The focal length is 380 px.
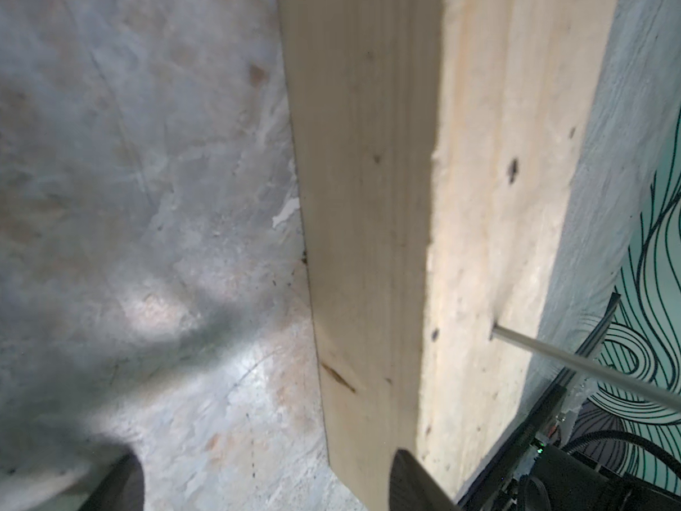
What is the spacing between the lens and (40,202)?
57 mm

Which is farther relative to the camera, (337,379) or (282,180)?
(337,379)

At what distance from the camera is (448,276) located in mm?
89

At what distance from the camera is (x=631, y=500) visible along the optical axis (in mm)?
368

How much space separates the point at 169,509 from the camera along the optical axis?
101 mm

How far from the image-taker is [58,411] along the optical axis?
69mm

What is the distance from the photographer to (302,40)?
79mm

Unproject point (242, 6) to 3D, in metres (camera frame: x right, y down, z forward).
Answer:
(-0.020, -0.048, 0.075)

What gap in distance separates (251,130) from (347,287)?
4.4 centimetres

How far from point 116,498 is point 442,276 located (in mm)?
81

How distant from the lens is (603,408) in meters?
0.706

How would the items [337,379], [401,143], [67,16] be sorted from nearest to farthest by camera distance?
[67,16]
[401,143]
[337,379]

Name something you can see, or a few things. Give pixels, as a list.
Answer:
- nail (608, 373)

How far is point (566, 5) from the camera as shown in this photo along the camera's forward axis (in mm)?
90

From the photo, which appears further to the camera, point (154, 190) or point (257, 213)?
point (257, 213)

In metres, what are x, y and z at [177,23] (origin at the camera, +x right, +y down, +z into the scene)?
(-0.031, -0.041, 0.066)

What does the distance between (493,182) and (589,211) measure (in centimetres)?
29.9
